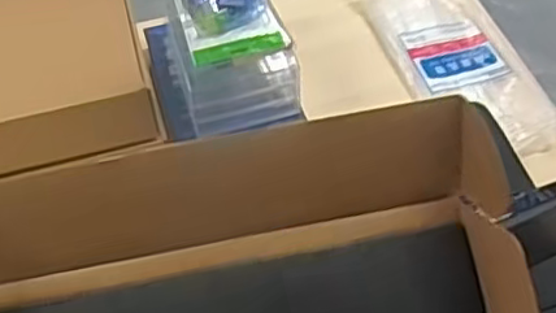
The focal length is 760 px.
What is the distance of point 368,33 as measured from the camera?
115.7 cm

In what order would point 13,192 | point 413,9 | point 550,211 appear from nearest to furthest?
point 13,192, point 550,211, point 413,9

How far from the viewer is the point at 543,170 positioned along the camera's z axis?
0.967 metres

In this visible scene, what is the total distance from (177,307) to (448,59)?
26.65 inches

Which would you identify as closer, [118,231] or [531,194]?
[118,231]

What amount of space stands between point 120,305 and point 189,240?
0.267 ft

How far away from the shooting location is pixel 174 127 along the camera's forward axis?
1029 mm

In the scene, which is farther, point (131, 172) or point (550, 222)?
point (550, 222)

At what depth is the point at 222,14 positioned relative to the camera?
3.142 feet

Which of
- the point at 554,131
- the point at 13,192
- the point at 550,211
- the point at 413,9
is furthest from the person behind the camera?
the point at 413,9

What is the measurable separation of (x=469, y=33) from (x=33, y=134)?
656mm

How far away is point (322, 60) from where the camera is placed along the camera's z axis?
3.802 ft

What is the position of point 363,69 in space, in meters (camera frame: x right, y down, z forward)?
(0.125, -0.128, 1.130)

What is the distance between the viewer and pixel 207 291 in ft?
1.788

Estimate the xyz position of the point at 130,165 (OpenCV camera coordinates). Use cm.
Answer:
(-11.4, 0.7, 58.5)

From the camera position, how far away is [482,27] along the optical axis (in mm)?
1126

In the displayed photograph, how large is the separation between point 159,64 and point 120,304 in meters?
0.567

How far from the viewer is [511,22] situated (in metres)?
2.135

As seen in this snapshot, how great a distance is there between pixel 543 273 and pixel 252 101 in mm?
420

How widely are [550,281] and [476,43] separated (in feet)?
1.274

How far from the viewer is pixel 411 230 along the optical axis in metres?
0.547

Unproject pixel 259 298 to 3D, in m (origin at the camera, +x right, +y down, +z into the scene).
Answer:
(-0.014, 0.102, 0.547)
